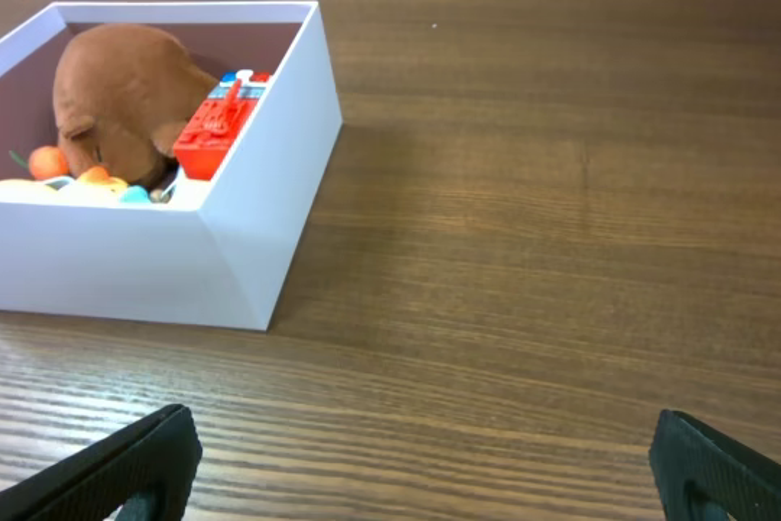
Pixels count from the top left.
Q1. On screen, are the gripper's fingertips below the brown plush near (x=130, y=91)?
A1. Yes

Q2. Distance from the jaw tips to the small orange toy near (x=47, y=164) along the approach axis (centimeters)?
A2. 20.1 centimeters

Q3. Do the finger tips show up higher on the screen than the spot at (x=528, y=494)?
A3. Yes

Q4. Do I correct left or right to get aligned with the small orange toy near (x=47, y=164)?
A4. Left

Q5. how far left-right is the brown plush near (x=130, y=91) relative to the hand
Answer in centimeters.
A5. Left by 17.2 centimeters

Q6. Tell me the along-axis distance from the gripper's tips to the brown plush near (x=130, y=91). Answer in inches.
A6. 8.4 inches

